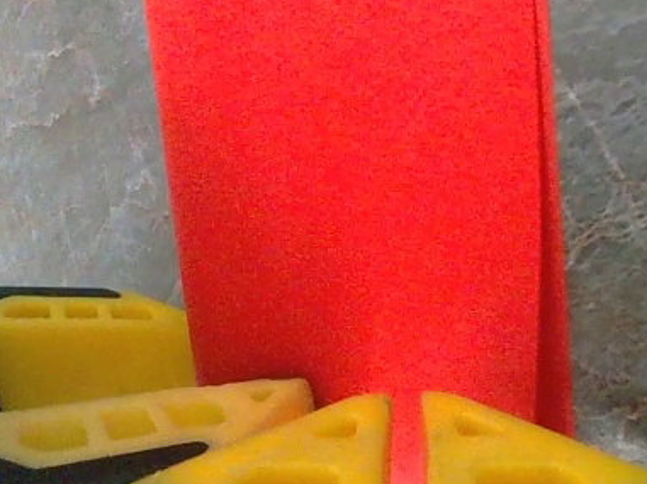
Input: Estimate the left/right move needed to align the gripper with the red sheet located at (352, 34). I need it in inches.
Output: Left by 0.4 inches.
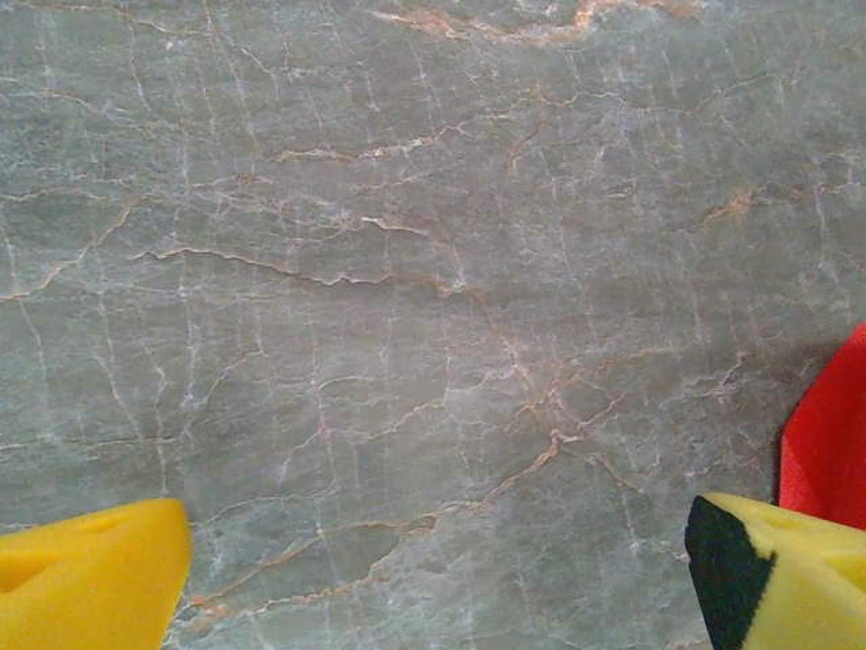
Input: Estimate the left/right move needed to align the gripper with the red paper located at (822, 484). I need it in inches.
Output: Right by 7.0 inches.
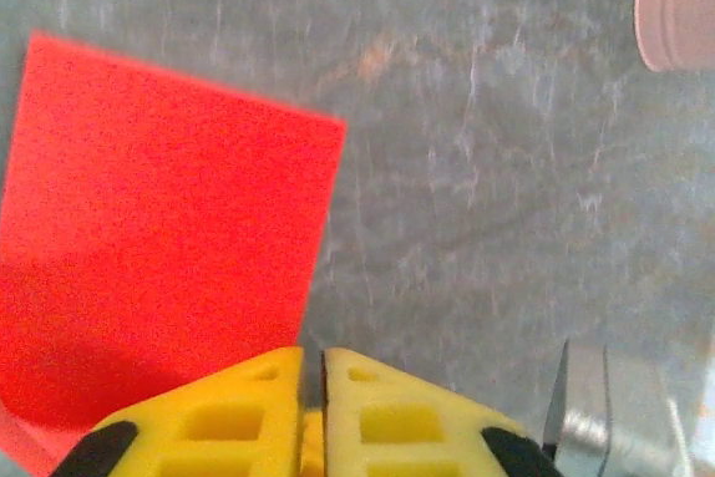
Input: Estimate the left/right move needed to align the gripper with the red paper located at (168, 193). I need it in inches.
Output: Left by 1.7 inches.
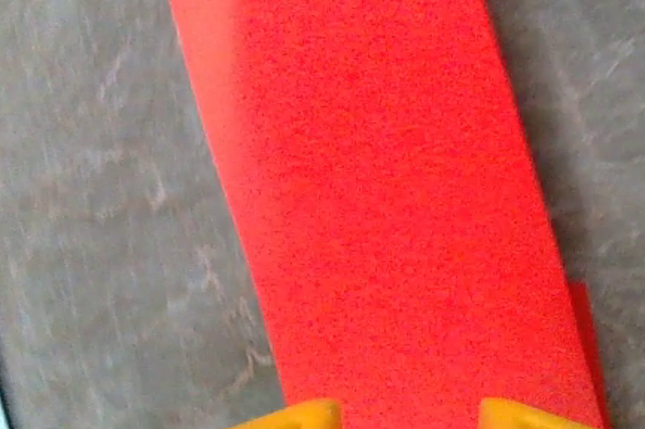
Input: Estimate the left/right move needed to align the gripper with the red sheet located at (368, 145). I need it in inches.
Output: Left by 0.4 inches.
